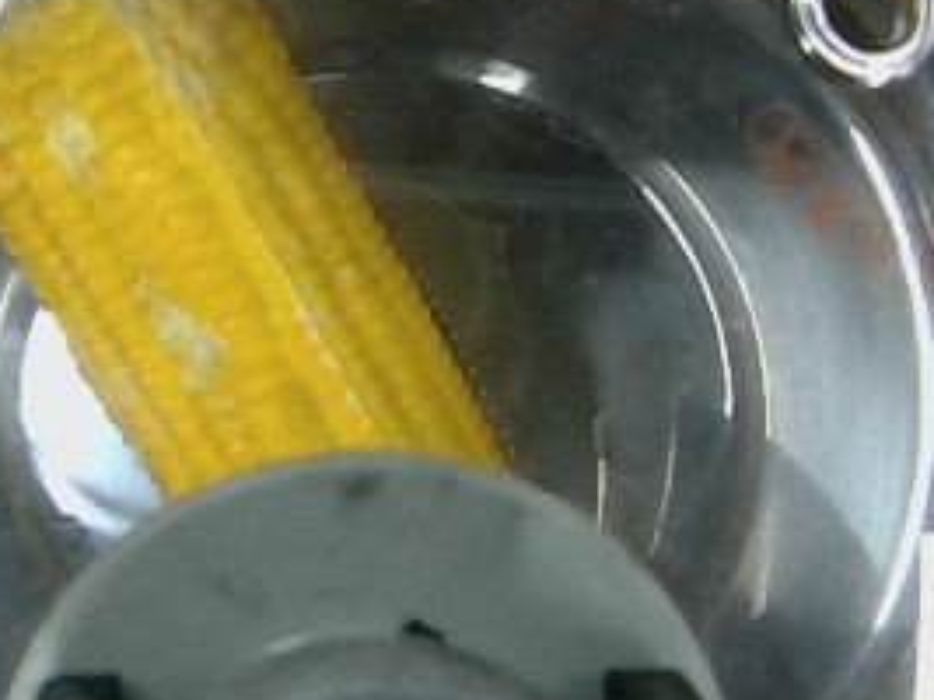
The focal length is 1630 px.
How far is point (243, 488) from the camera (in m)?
0.155
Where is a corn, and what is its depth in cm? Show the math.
Position in the image: (152, 162)
Endpoints: (64, 332), (348, 174)
Apparent span = sqrt((348 - 64)^2 + (332 - 174)^2) = 325 px
Physical span: about 4.9 cm
Distance = focal length * physical span / apparent span = 1630 * 4.9 / 325 = 24.6 cm
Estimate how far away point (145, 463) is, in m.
0.246
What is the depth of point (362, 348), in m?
0.239
